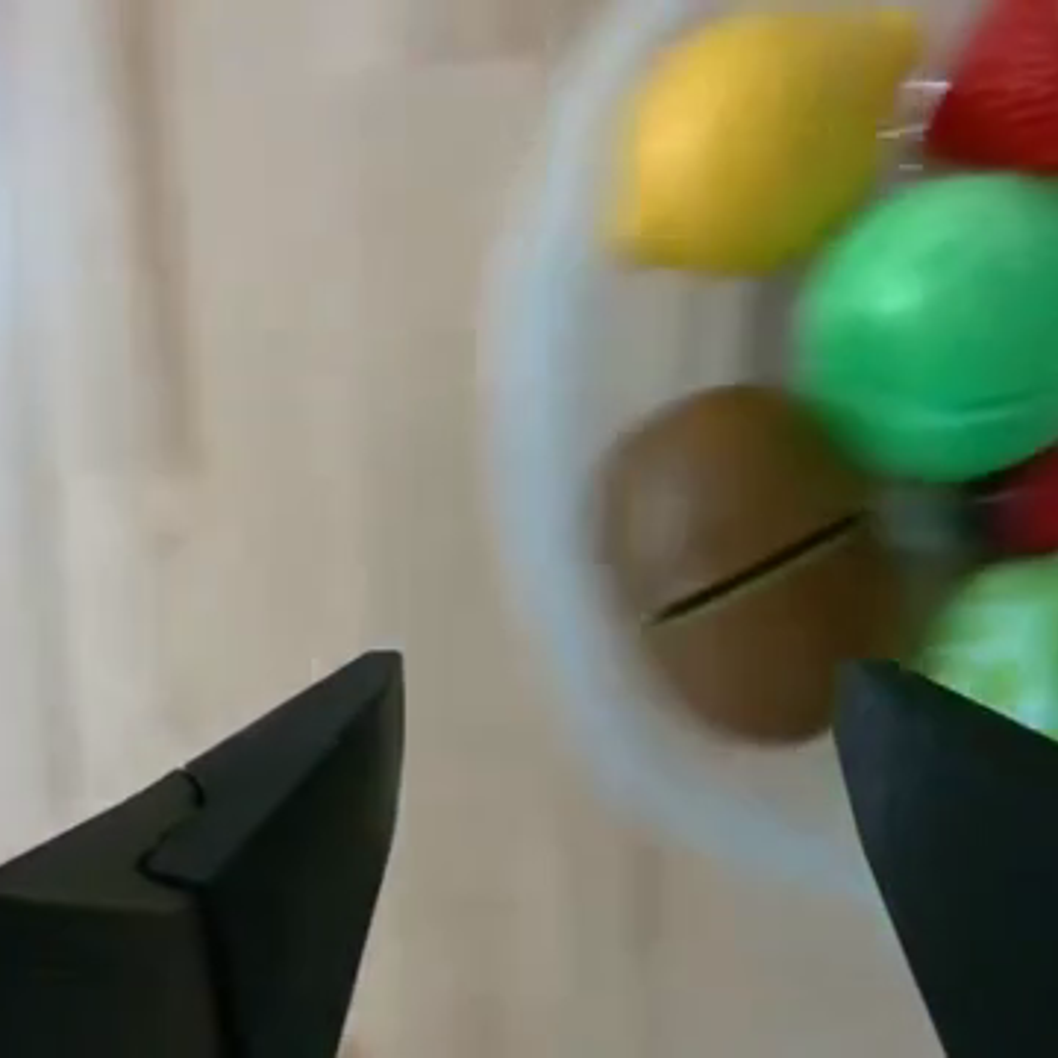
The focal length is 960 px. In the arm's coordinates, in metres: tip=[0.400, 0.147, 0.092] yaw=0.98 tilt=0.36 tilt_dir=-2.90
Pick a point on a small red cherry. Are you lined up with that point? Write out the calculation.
Small red cherry: pixel (1038, 498)
Going straight down, the gripper lands at: (706, 611)
Offset right in the picture ≈ 0.056 m
Offset up in the picture ≈ 0.018 m
Picture right, in the arm's axes = (cos(yaw), sin(yaw)) = (cos(0.98), sin(0.98)) = (0.557, 0.830)
Picture up, in the arm's axes = (-sin(yaw), cos(yaw)) = (-0.830, 0.557)
Move = offset right × picture right + offset up × picture up = 0.056 × (0.557, 0.830) + 0.018 × (-0.830, 0.557) = (0.016, 0.057) m
Goal = tip + move = (0.400, 0.147) + (0.016, 0.057) = (0.416, 0.204) m
Distance to move = √(0.016² + 0.057²) = 0.059 m
Lined up (within 0.02 m)? 0.059 ≥ 0.02, so no
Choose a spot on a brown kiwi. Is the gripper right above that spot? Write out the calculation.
Brown kiwi: pixel (745, 559)
Going straight down, the gripper lands at: (706, 611)
Offset right in the picture ≈ 0.006 m
Offset up in the picture ≈ 0.009 m
Picture right, in the arm's axes = (cos(yaw), sin(yaw)) = (cos(0.98), sin(0.98)) = (0.557, 0.830)
Picture up, in the arm's axes = (-sin(yaw), cos(yaw)) = (-0.830, 0.557)
Move = offset right × picture right + offset up × picture up = 0.006 × (0.557, 0.830) + 0.009 × (-0.830, 0.557) = (-0.004, 0.010) m
Goal = tip + move = (0.400, 0.147) + (-0.004, 0.010) = (0.396, 0.157) m
Distance to move = √((-0.004)² + 0.010²) = 0.011 m
Lined up (within 0.02 m)? 0.011 < 0.02, so yes
